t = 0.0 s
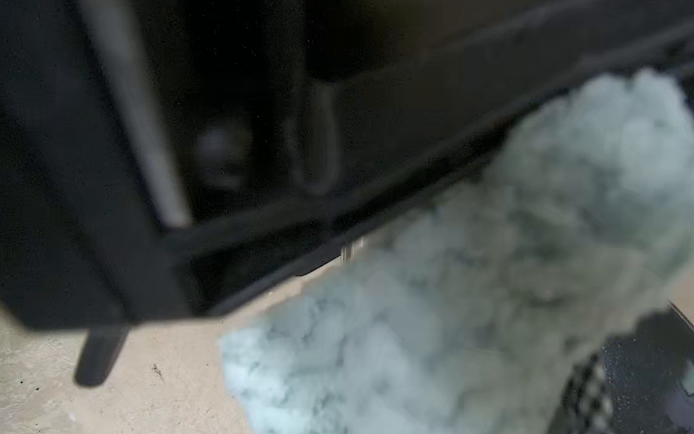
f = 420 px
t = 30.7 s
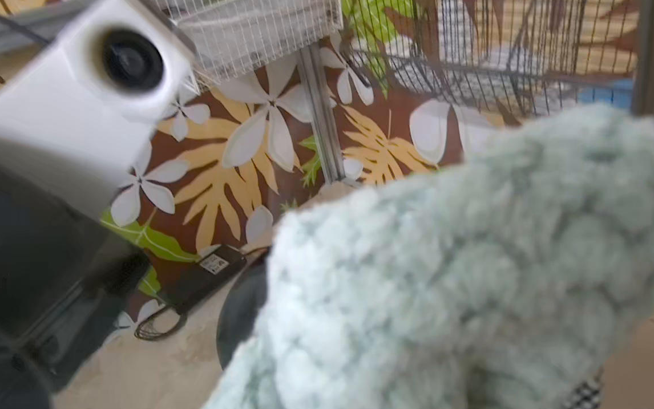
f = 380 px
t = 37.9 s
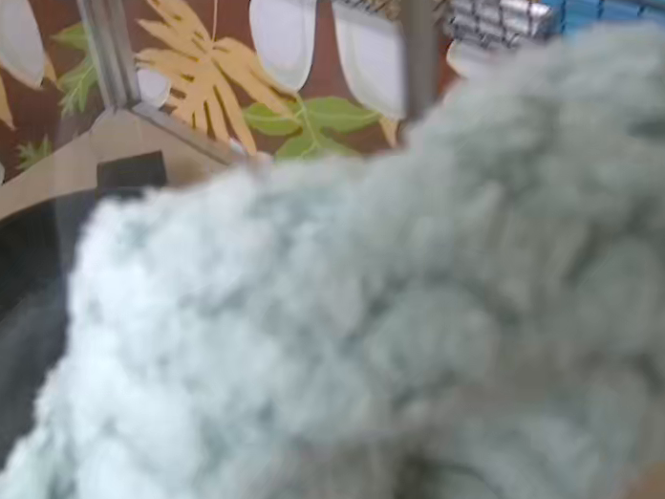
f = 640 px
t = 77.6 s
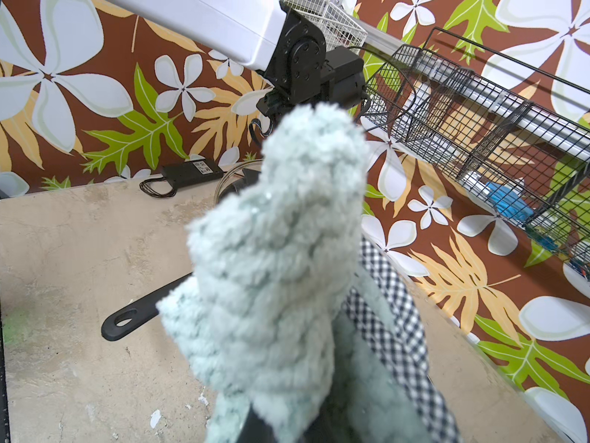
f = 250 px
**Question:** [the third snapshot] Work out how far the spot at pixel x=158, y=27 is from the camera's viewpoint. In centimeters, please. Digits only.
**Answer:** 71.9

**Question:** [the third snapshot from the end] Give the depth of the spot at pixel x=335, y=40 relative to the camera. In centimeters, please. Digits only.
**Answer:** 74.0

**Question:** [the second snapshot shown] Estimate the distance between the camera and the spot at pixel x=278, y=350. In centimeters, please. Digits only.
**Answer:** 6.0

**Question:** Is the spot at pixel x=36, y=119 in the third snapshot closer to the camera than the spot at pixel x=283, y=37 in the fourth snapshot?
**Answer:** no

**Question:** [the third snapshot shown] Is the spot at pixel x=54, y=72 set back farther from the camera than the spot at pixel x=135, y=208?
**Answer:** yes

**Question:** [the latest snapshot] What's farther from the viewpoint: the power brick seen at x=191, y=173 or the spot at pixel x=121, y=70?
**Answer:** power brick seen at x=191, y=173

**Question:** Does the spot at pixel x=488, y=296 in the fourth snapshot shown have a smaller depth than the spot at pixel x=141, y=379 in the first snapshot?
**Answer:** no

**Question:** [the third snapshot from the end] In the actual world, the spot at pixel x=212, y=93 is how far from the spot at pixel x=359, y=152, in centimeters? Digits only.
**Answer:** 31.3

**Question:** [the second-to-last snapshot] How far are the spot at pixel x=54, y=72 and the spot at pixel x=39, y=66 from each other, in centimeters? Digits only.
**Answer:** 2.4

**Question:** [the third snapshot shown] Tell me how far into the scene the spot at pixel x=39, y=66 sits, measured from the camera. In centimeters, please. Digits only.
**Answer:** 72.0

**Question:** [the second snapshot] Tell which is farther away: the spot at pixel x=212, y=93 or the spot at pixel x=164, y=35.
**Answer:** spot at pixel x=212, y=93

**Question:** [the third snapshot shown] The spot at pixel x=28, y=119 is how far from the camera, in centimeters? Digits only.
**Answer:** 73.6

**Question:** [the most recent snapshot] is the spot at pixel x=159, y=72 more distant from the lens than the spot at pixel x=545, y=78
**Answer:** yes

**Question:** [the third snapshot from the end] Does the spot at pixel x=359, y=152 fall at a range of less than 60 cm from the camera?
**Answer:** no

